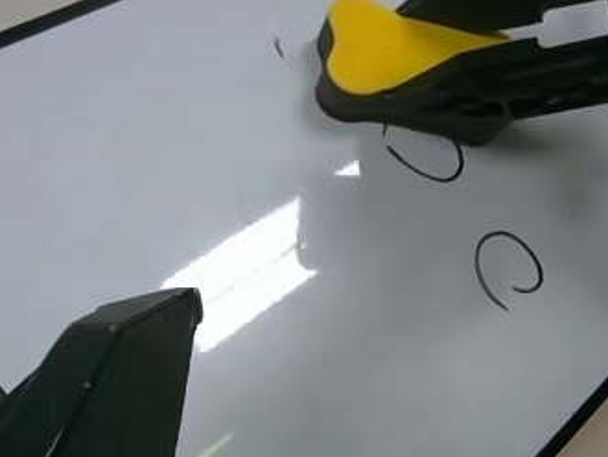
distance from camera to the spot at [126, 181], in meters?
~0.209 meters

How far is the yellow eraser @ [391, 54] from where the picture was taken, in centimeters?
~23.5 centimeters

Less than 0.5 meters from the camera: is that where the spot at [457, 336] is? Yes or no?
yes

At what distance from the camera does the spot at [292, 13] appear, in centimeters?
~25.0 centimeters

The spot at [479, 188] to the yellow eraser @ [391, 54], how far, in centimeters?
~5.4 centimeters

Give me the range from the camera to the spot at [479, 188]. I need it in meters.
~0.245 meters

